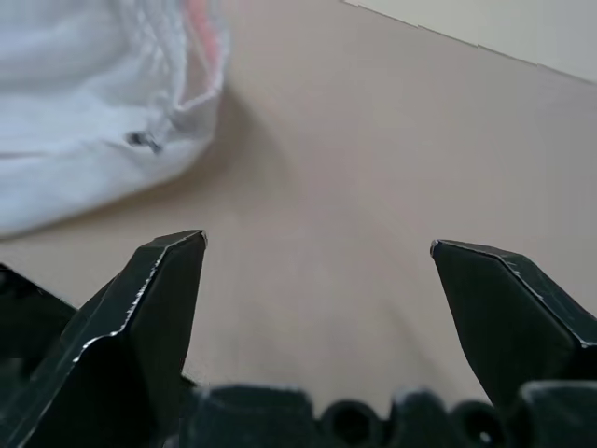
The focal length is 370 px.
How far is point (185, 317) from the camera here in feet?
0.262

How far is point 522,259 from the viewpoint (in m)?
0.074

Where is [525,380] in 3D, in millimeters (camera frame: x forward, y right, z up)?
(66, 41, -28)

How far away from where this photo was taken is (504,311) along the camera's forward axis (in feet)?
0.236

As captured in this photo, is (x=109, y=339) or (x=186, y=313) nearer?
(x=109, y=339)

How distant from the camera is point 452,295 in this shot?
0.094 m

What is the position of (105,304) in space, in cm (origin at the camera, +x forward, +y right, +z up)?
(6.0, -3.2, -1.4)

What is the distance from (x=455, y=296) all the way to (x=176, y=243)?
68mm

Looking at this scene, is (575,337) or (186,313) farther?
(186,313)

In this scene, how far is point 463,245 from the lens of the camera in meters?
0.091

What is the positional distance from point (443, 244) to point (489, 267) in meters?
0.022

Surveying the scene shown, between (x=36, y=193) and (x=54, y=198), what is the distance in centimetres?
1.3

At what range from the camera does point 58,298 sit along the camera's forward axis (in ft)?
0.653

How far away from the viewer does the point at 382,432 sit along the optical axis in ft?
0.194

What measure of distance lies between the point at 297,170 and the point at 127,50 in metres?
0.159

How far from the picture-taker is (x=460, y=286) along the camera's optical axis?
0.294 feet

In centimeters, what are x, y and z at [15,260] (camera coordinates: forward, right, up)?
(20.7, -16.1, -2.2)

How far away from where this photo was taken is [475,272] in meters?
0.082
